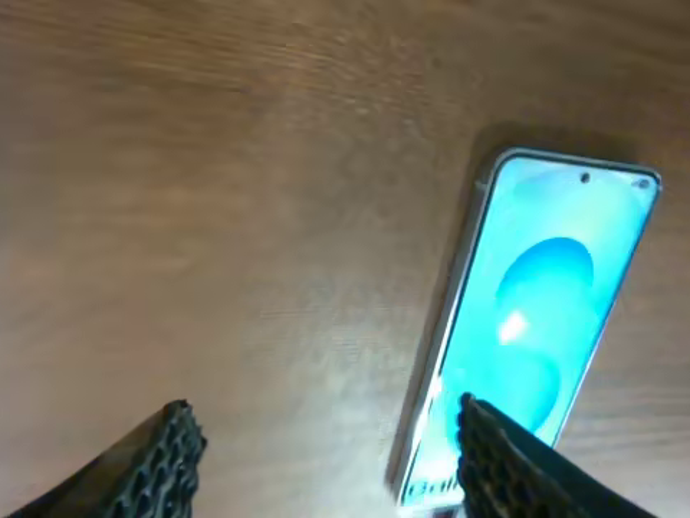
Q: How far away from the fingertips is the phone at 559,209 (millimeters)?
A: 106
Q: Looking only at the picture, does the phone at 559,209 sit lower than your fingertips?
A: no
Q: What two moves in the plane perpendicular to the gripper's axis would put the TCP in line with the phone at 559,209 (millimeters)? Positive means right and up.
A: [75, 20]
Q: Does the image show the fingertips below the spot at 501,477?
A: no
